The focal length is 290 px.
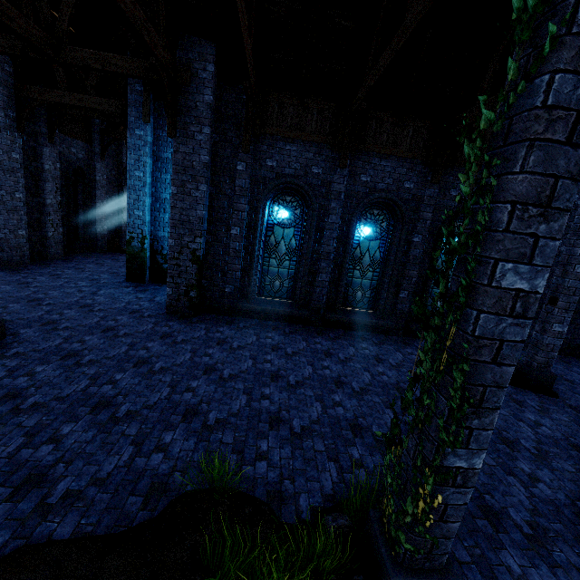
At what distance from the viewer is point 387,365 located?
8.09m

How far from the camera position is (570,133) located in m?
1.88

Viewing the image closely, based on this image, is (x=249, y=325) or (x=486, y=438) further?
(x=249, y=325)

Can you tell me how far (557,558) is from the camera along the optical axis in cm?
356

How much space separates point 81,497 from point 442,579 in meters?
4.00

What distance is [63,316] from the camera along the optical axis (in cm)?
816

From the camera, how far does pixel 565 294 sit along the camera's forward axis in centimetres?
747

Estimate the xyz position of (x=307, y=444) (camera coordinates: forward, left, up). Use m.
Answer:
(4.80, -0.29, -2.56)

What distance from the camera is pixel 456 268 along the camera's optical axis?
248 centimetres

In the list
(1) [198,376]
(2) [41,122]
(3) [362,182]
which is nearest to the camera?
(1) [198,376]

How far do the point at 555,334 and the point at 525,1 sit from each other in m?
8.32

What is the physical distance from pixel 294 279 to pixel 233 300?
2232mm

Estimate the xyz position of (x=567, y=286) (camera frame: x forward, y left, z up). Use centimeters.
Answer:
(743, -711, 8)

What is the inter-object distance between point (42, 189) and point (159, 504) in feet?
50.0

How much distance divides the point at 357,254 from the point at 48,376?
8.86m

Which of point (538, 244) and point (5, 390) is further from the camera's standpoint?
point (5, 390)

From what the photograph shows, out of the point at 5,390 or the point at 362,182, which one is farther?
the point at 362,182

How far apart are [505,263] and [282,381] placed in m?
5.30

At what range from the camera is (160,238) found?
1223 centimetres

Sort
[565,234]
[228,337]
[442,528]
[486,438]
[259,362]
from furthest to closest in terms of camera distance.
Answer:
[565,234]
[228,337]
[259,362]
[442,528]
[486,438]

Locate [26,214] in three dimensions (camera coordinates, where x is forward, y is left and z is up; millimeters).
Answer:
(12555, 11397, 3276)

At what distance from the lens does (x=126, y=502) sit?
3.48 m

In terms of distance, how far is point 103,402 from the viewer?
16.6ft
